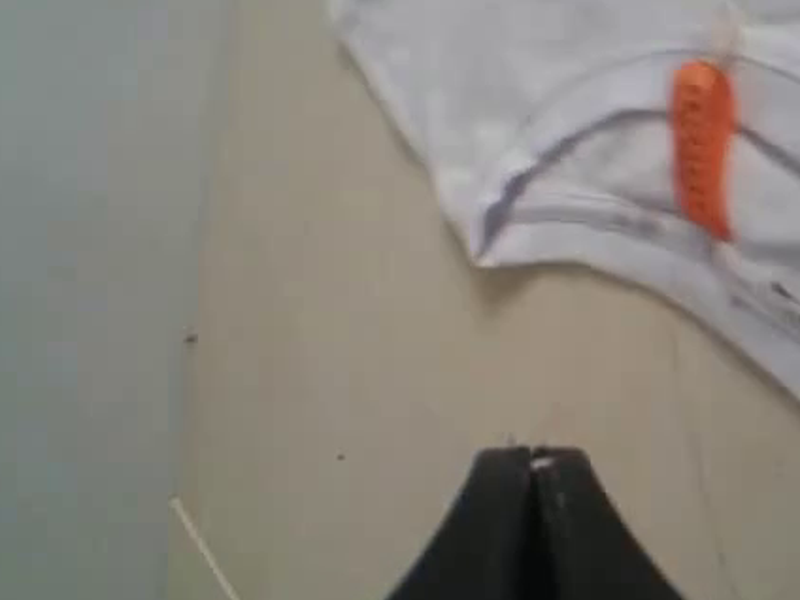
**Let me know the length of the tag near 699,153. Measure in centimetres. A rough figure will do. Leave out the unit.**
5

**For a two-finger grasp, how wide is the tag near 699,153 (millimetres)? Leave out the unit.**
16

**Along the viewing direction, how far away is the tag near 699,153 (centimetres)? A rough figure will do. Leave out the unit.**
26

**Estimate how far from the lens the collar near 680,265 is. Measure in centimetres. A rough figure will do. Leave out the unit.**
28

